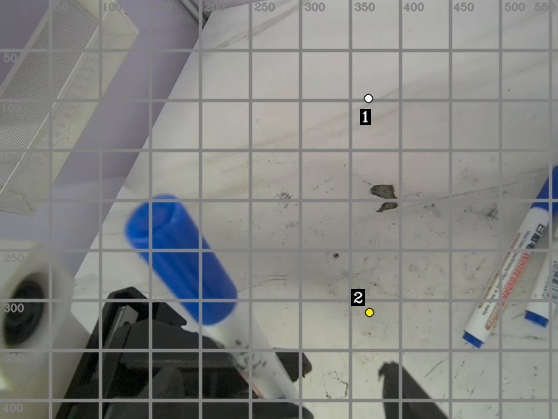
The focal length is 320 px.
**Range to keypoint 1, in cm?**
36.1 cm from the camera.

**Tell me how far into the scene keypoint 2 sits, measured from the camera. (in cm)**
Depth: 28.3 cm.

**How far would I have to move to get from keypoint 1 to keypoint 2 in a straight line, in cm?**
I'd say 22.0 cm.

